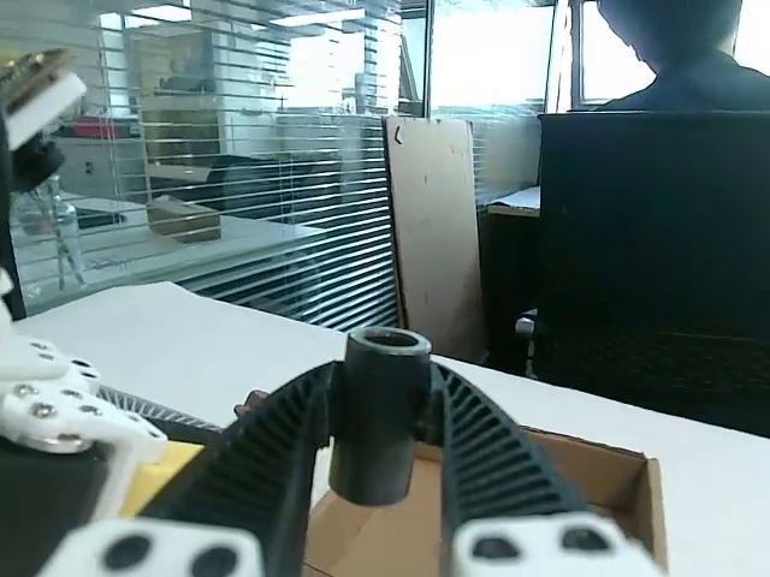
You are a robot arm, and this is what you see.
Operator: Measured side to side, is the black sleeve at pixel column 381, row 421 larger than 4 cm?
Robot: No.
